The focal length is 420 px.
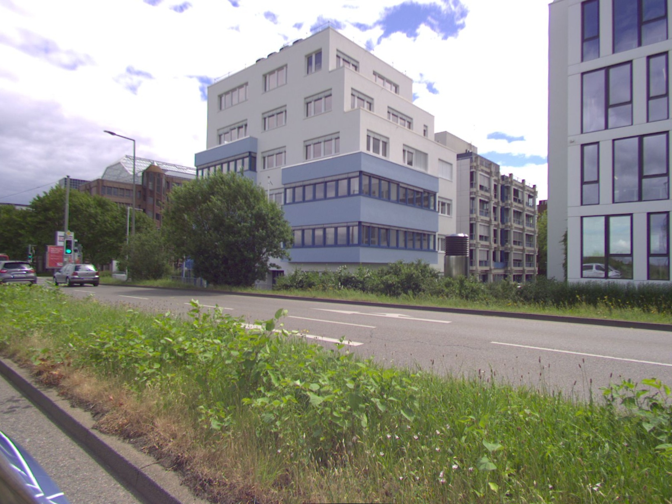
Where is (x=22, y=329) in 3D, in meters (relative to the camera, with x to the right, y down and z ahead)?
(-4.55, 1.09, 6.30)

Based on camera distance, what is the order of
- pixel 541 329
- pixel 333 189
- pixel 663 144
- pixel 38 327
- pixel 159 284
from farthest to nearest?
pixel 333 189
pixel 159 284
pixel 663 144
pixel 541 329
pixel 38 327

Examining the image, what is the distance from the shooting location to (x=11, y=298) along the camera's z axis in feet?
35.7

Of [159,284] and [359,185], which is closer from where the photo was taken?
[159,284]

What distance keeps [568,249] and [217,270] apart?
18017 mm

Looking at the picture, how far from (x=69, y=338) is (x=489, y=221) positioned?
6088cm

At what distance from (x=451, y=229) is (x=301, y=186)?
16.8 m

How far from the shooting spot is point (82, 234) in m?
70.8

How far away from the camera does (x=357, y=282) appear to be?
23559 mm

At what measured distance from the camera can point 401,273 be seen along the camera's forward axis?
21817 millimetres

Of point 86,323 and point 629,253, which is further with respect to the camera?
point 629,253

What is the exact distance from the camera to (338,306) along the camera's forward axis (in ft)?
45.8

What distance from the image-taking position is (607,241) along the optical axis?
19.5 m

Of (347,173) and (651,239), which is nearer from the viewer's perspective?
(651,239)

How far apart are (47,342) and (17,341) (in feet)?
2.55

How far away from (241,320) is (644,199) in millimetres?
18617

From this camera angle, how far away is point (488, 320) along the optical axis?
10.3m

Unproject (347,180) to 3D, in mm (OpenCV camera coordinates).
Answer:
(868, -5270, 31620)

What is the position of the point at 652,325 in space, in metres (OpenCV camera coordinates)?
(6.72, 1.51, 8.61)

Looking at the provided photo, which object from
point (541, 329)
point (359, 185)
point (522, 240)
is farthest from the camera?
point (522, 240)

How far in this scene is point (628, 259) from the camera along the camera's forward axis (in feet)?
73.6

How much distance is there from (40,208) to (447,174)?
6671 cm

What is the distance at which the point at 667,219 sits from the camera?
17.9 metres
